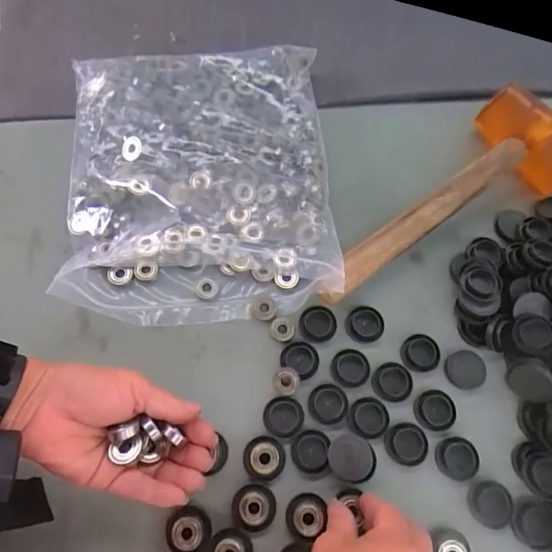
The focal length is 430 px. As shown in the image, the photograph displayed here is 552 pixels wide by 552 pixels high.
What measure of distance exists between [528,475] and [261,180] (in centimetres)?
32.1

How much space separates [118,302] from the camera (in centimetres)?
37.5

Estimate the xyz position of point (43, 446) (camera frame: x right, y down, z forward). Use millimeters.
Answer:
(-138, 101, 256)

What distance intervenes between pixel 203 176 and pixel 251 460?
0.240 m

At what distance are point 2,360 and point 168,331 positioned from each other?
0.135m

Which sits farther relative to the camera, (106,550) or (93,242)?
(93,242)

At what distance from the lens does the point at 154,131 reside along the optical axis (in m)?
0.384

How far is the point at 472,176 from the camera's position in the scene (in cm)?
39.6

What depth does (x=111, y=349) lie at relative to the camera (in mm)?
366

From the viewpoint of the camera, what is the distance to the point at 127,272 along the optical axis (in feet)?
1.245

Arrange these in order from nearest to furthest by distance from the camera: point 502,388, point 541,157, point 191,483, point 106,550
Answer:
point 191,483 → point 106,550 → point 502,388 → point 541,157

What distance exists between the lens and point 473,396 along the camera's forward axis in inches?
14.25

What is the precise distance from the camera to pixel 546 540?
32.1 cm

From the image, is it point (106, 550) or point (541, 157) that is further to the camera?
point (541, 157)

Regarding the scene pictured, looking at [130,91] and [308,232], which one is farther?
[130,91]

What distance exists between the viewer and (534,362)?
0.348 meters

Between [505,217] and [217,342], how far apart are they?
30.0 centimetres

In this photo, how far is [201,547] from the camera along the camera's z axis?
30.9cm

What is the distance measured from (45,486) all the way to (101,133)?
28.4cm

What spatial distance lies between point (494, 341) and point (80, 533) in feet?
1.166

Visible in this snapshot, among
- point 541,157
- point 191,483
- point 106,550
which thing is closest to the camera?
point 191,483

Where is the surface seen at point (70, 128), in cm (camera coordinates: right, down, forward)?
(-20.5, -14.7, 42.9)

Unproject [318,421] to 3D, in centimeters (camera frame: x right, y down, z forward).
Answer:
(3.4, 11.8, 34.9)
